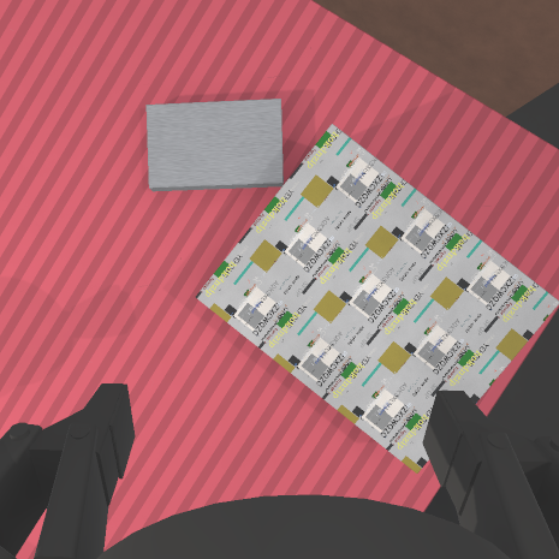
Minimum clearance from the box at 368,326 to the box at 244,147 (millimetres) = 6
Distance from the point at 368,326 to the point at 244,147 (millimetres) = 206
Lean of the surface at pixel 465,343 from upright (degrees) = 90
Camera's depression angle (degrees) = 87
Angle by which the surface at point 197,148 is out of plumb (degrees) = 90
